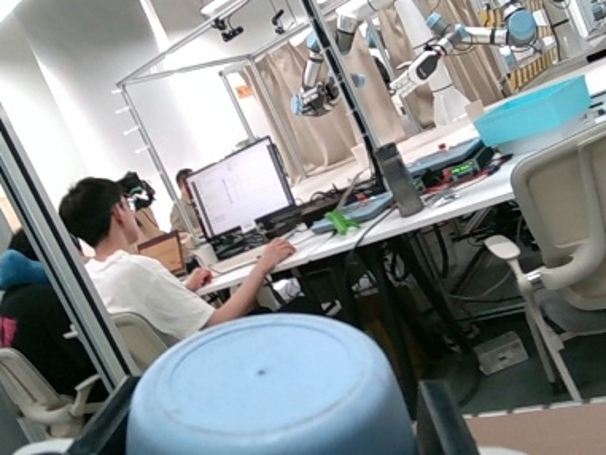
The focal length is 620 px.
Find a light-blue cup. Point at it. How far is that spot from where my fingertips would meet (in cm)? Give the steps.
Where the fingertips would meet: at (285, 427), depth ≈ 16.4 cm
Light-blue cup: at (272, 454), depth ≈ 10.4 cm
Forward = object depth − fingertip depth = 10.4 − 16.4 = -6.0 cm
Right of the fingertips ≈ 0.2 cm
Down from the fingertips ≈ -1.8 cm
Total distance = √(forward² + right² + down²) = √((-6.0)² + 0.2² + (-1.8)²) = 6.3 cm
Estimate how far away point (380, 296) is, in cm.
228.1
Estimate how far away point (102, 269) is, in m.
1.765
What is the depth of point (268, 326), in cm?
14.4
